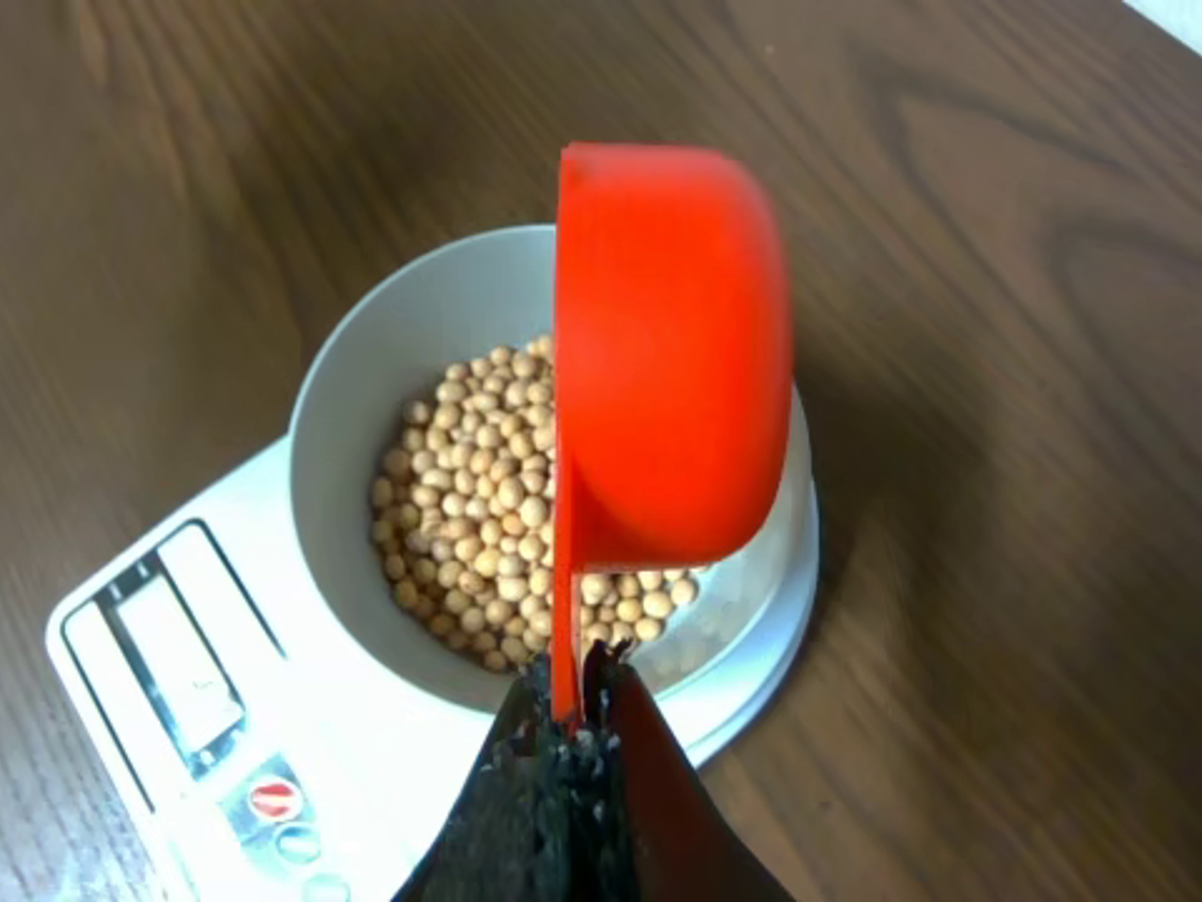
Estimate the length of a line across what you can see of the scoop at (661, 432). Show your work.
True size ≈ 2.8 cm
Edges: (556, 432), (786, 433)
Size in the image = sqrt((786 - 556)^2 + (433 - 432)^2) = 230 px
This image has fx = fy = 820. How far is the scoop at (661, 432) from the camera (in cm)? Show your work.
Distance from the camera = focal length * true size / size in the image = 820 * 2.8 / 230 = 10.0 cm
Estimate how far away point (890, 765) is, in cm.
23.9
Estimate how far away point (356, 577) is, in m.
0.198
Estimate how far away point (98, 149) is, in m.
0.330
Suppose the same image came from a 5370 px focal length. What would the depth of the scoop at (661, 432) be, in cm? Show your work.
Distance from the camera = focal length * true size / size in the image = 5370 * 2.8 / 230 = 65.4 cm
